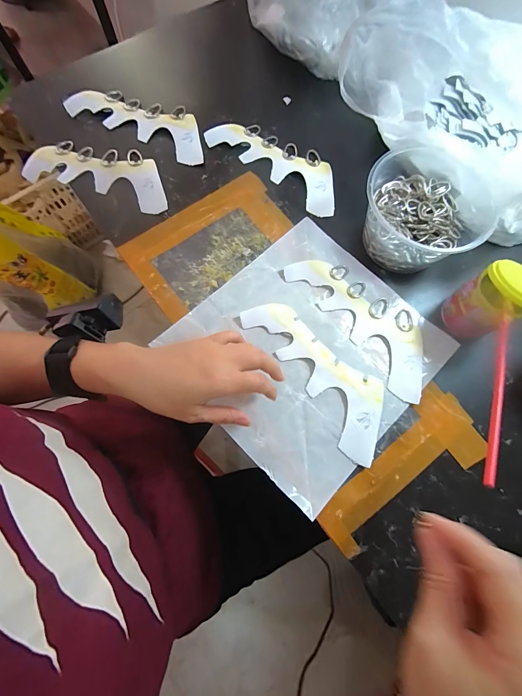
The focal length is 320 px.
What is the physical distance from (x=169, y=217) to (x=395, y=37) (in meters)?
0.386

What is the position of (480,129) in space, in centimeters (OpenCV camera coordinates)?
(30.7, -30.5, 44.2)

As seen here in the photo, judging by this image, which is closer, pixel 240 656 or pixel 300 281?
pixel 300 281

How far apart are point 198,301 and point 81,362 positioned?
0.156 metres

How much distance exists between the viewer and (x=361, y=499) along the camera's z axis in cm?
33.5

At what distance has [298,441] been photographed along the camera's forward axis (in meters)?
0.350

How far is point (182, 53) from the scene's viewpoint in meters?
0.556

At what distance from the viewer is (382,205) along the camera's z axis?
39.5 cm

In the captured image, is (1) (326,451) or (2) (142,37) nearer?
(1) (326,451)

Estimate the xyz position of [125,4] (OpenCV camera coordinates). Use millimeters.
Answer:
(-485, -1229, 1129)

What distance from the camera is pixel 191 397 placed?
0.275 metres

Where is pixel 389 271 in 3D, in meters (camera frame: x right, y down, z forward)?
(0.171, -0.101, 0.420)

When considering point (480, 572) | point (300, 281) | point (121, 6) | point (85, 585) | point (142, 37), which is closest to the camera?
point (480, 572)

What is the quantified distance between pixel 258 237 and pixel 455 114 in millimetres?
337

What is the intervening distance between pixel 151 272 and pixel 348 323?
258mm

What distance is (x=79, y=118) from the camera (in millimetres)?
485

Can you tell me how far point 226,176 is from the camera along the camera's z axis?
462 millimetres

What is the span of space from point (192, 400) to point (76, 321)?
0.135 meters

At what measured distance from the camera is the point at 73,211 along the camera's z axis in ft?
3.653

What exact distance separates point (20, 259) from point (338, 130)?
719 mm

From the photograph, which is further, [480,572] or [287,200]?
[287,200]

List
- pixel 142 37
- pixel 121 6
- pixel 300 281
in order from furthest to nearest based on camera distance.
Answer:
pixel 121 6 > pixel 142 37 > pixel 300 281

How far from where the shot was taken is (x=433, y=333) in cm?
39.2
